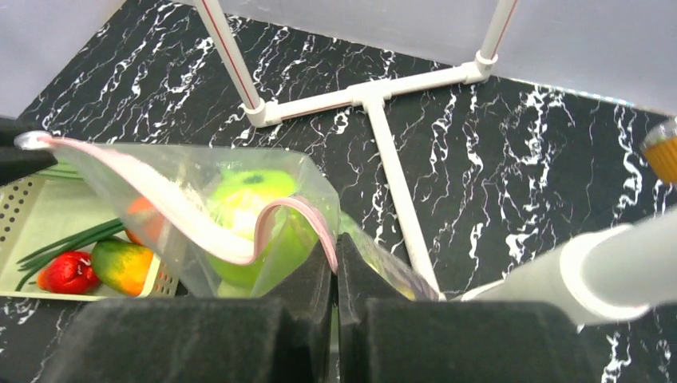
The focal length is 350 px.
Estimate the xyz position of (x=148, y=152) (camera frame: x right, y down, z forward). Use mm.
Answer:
(-114, -25, 206)

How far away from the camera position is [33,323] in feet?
1.517

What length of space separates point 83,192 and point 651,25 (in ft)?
2.771

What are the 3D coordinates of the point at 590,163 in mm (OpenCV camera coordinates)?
(372, -46, 507)

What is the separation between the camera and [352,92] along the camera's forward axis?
1.835ft

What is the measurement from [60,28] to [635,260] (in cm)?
92.5

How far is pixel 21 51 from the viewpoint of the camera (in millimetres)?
628

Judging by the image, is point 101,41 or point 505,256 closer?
point 505,256

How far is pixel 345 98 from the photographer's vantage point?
56.0 cm

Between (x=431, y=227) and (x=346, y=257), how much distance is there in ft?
1.290

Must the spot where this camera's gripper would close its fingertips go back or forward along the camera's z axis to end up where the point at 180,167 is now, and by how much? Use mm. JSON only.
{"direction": "forward", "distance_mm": 62}

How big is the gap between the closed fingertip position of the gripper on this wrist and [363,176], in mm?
379

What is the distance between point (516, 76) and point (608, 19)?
0.457ft

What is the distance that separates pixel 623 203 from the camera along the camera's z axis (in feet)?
1.570

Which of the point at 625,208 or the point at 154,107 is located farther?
the point at 154,107

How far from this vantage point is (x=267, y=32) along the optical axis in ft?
2.208

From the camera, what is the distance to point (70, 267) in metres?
0.433

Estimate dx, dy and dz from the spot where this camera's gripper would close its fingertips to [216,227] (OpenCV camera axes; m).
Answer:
(-0.065, -0.002, 0.041)

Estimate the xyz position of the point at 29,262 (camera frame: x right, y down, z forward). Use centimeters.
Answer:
(-43.3, 9.5, 47.9)

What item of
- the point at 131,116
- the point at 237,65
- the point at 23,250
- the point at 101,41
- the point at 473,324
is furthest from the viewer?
the point at 101,41

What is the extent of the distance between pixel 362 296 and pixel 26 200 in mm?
656

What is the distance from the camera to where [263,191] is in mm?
211

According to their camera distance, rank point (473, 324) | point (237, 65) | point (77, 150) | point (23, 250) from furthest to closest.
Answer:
point (23, 250) > point (237, 65) > point (77, 150) > point (473, 324)

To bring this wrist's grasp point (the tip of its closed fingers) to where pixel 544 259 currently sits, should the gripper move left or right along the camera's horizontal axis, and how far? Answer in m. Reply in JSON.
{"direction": "right", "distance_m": 0.094}

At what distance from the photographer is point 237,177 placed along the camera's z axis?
0.725 feet

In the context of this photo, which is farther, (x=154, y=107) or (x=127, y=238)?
(x=154, y=107)

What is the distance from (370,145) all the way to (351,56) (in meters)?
0.197
